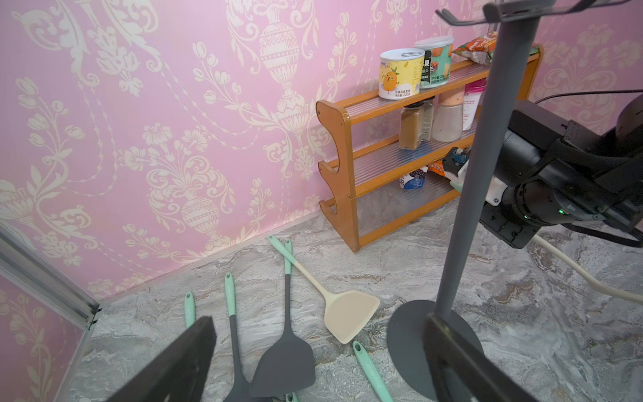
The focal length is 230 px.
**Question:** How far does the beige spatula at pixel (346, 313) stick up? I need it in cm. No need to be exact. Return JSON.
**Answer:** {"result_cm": 4}

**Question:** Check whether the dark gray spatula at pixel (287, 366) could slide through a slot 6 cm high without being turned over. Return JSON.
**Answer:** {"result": true}

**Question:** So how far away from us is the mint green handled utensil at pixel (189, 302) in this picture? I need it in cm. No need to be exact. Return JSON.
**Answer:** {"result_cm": 48}

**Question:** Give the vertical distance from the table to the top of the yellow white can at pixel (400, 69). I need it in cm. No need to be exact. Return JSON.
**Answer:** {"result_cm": 35}

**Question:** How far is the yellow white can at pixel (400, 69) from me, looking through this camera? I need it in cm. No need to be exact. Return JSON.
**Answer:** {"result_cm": 38}

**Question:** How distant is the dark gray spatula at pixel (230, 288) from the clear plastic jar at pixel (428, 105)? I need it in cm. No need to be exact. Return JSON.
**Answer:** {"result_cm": 58}

